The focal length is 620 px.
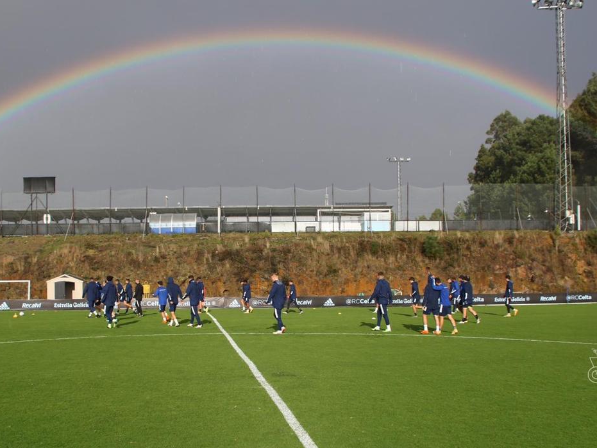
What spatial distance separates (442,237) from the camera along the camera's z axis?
2229 inches

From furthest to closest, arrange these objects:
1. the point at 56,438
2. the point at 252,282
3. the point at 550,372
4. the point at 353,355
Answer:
the point at 252,282, the point at 353,355, the point at 550,372, the point at 56,438

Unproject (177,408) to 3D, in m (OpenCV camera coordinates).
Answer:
(-1.77, 2.70, 8.95)

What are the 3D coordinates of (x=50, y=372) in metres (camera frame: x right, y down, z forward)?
(-4.92, 2.95, 12.04)

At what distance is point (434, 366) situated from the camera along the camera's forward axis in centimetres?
1306

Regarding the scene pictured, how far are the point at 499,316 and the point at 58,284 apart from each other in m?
27.0

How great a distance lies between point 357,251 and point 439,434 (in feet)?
156

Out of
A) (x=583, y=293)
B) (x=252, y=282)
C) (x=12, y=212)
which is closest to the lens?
(x=583, y=293)

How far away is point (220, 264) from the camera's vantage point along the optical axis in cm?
5314

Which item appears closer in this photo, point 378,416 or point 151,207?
point 378,416

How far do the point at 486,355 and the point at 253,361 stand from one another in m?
5.57

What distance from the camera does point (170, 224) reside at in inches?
2350

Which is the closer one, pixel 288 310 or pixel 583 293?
pixel 288 310

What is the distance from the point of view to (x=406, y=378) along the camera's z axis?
11.6 meters

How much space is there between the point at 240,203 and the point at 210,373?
52.7m

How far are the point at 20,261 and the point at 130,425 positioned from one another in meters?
49.1

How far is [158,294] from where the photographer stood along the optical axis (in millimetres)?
23752

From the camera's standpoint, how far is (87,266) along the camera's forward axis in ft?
171

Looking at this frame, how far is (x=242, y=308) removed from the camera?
122 feet

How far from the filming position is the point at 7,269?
51071 millimetres

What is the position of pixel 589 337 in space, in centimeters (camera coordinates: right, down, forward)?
(871, 339, 1890)

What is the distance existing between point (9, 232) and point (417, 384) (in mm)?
56525
